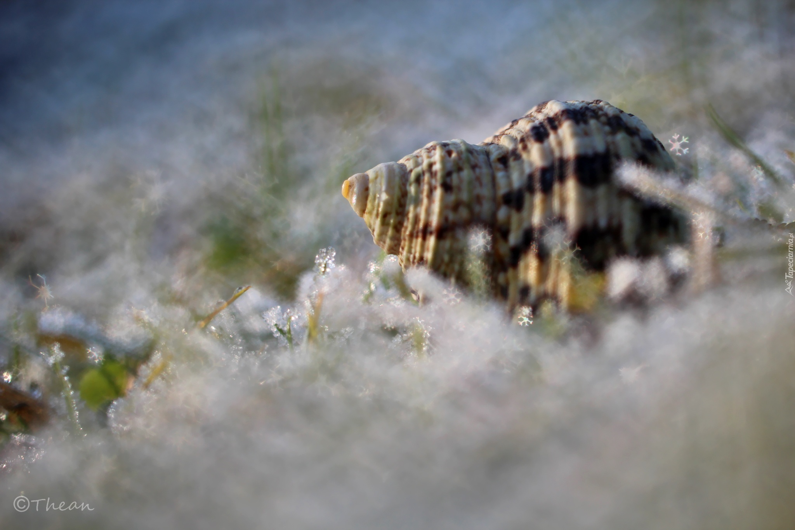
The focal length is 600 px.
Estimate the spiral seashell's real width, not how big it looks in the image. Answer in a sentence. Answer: I'd put it at 2.5 centimeters.
